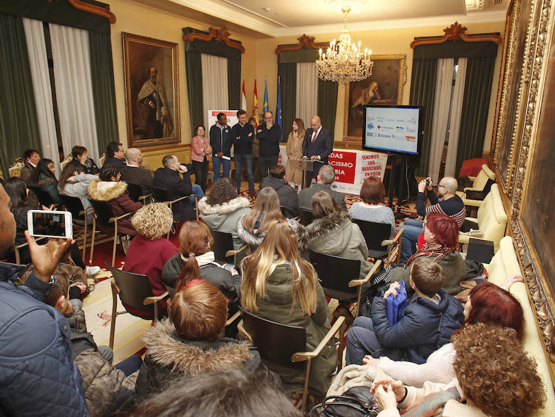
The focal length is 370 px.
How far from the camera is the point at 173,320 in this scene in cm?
152

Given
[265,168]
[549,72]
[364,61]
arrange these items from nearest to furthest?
[549,72]
[364,61]
[265,168]

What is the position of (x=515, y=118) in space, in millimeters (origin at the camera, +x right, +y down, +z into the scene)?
(2229, -840, 3462)

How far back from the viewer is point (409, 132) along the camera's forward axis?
255 inches

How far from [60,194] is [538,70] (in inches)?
198

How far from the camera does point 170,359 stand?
1.38m

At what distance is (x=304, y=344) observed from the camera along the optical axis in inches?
79.4

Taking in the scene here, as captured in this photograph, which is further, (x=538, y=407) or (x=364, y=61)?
(x=364, y=61)

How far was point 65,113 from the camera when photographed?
20.6 feet

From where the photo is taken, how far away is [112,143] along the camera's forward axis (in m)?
5.93

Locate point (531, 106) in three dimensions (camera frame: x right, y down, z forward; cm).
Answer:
(177, -71, 258)

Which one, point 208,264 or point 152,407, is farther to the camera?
point 208,264

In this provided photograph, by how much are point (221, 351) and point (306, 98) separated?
943 cm

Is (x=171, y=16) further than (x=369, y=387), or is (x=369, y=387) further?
(x=171, y=16)

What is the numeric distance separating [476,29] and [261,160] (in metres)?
5.46

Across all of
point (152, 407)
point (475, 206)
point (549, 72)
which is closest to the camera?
point (152, 407)

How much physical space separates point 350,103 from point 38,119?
22.8 feet

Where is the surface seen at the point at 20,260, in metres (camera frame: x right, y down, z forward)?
(-2.58, 0.52, 3.69)

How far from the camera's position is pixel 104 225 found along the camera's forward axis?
454 cm

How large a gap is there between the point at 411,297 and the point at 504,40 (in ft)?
19.3

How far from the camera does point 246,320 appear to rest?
2.17m

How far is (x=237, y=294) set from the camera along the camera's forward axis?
8.36ft

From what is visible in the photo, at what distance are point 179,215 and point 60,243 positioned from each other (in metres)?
4.11
